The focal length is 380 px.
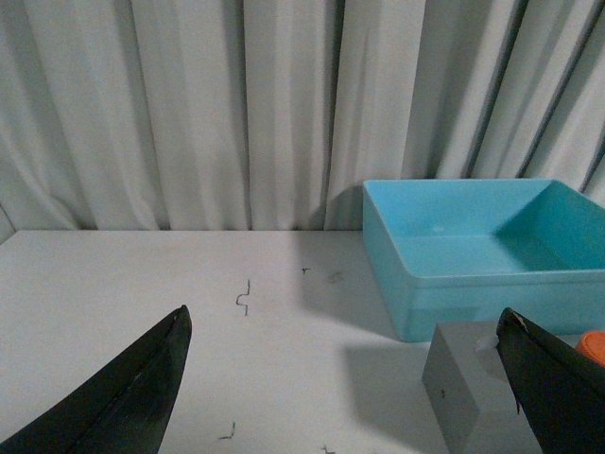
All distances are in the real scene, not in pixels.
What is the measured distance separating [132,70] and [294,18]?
8.64 inches

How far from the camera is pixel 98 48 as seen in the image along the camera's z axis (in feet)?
1.507

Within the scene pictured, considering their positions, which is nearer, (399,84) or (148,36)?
(148,36)

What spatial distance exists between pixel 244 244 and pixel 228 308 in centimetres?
14.3

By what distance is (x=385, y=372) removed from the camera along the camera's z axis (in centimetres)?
39.5

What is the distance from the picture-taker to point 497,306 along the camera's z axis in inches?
15.69

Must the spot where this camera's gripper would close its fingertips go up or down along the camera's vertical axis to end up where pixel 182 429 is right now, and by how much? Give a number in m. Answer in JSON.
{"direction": "down", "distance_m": 0.157}

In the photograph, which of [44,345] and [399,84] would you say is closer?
[44,345]

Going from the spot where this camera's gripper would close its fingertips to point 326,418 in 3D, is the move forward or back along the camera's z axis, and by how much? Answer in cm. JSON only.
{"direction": "forward", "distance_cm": 24.9}

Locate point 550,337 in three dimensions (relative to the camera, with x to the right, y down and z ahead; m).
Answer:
(0.057, 0.024, 0.086)

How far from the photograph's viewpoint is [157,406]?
3.23 inches

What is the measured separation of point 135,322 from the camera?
454mm

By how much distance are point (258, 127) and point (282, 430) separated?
37.2 cm

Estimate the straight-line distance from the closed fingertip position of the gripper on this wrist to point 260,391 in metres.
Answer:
0.310

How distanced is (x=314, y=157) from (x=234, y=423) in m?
0.362

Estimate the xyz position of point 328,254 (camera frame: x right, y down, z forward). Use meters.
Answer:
(0.040, 0.034, 0.574)

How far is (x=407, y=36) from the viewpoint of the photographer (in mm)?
457

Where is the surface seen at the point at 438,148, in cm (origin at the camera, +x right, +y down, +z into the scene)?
(20.5, -12.6, 56.8)

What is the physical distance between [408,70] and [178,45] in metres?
0.291

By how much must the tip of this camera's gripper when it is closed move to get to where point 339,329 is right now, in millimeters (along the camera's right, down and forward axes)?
(36, 94, 346)

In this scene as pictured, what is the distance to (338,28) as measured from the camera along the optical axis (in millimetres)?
466

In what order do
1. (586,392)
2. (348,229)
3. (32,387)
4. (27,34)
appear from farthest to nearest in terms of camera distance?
(348,229), (27,34), (32,387), (586,392)

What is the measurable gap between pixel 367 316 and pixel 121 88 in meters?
0.434

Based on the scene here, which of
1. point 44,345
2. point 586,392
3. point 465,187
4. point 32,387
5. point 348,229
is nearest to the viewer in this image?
point 586,392

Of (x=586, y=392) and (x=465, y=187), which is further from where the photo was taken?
(x=465, y=187)

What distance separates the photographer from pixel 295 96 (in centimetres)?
50.1

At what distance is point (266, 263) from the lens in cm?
55.4
